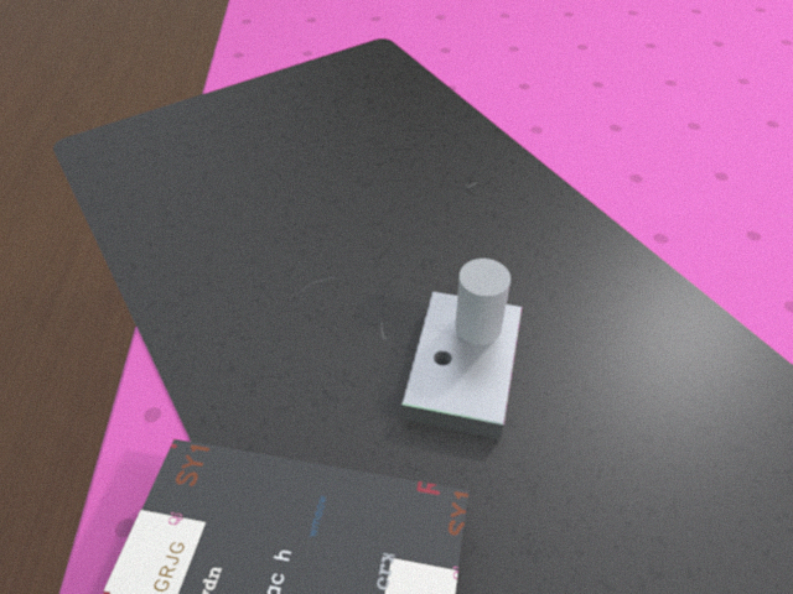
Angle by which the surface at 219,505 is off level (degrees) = 0°
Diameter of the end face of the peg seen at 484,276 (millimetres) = 22mm
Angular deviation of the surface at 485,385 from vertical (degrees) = 90°
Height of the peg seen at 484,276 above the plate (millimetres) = 34mm
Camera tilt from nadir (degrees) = 41°
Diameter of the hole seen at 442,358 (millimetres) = 9mm
